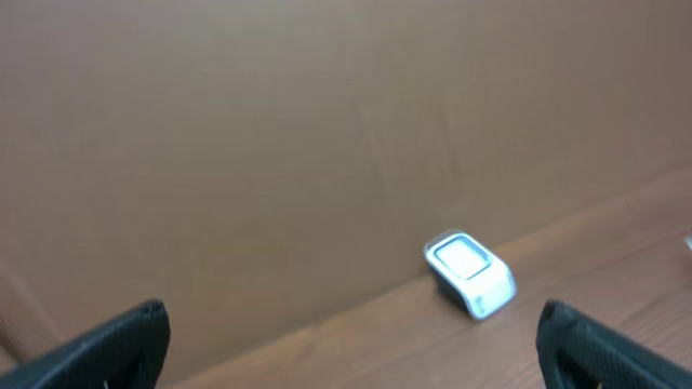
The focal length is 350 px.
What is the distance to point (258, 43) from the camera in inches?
21.37

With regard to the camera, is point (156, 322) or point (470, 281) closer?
point (156, 322)

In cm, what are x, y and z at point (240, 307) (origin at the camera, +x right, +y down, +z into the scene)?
(-20.5, 21.6, 67.3)

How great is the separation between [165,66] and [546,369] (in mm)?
601

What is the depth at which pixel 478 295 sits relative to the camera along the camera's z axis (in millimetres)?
546

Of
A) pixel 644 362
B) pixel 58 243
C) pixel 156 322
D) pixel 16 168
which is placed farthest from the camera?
pixel 58 243

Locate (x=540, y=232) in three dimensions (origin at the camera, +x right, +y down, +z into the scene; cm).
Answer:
(38.9, 7.6, 70.4)

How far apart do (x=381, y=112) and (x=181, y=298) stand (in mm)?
499

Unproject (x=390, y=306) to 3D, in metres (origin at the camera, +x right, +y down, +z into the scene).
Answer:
(0.081, 0.208, 0.657)

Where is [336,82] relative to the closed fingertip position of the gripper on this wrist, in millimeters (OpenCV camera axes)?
(-17, -220, 485)

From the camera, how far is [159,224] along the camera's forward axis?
60.2 centimetres

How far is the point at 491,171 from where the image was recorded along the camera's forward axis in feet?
2.227

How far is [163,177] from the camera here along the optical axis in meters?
0.579

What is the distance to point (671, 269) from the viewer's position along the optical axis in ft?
1.712

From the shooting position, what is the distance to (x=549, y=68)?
63.8 centimetres

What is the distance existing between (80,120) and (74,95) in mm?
37

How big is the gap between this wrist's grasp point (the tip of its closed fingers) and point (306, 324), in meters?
0.638

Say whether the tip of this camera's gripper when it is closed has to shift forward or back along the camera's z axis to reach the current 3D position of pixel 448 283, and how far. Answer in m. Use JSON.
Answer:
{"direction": "forward", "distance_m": 0.486}

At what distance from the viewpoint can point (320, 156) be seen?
612mm

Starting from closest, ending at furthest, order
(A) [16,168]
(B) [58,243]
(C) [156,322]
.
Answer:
(C) [156,322]
(A) [16,168]
(B) [58,243]

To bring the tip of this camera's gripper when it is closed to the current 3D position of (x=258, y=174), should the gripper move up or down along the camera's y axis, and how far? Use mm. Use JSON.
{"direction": "up", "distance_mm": 69}

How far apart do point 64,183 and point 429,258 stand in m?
0.613

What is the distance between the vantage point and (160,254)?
2.028ft

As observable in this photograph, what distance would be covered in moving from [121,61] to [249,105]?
192 mm

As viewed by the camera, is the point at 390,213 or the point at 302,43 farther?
the point at 390,213

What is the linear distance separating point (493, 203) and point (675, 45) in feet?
1.487
